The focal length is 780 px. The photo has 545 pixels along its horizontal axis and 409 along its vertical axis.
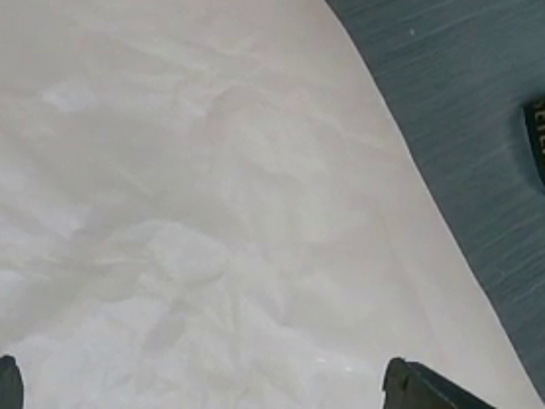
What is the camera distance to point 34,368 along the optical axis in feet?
1.05

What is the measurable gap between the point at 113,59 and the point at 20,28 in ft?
0.15

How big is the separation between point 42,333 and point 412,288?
0.21m

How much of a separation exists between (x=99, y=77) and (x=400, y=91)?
18.6 cm

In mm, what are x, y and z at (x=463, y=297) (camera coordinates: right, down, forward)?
(110, 55, 453)

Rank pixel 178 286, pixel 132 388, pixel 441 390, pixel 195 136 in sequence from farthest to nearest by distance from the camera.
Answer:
pixel 195 136 → pixel 178 286 → pixel 132 388 → pixel 441 390

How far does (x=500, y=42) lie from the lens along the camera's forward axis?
1.733 ft

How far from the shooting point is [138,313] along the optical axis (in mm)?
352

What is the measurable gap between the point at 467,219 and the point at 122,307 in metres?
0.23

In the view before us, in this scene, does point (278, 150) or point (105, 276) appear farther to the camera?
point (278, 150)

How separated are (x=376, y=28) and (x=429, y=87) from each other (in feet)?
0.16

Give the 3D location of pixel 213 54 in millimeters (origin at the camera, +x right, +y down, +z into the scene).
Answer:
(-32, -78, 412)

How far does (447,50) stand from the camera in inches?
19.72

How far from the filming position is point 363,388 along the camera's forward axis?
40.2 centimetres

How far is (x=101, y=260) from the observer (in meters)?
0.35

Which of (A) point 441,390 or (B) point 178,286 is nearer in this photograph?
(A) point 441,390

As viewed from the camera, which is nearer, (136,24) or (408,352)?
(136,24)

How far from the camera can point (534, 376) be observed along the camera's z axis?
1.527 ft

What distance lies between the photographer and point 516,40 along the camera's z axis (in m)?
0.54

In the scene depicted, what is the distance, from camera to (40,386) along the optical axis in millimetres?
320

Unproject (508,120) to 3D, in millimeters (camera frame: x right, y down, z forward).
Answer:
(150, -52, 511)

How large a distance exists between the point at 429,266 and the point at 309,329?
91 millimetres

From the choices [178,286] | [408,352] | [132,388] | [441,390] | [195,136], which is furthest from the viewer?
[408,352]
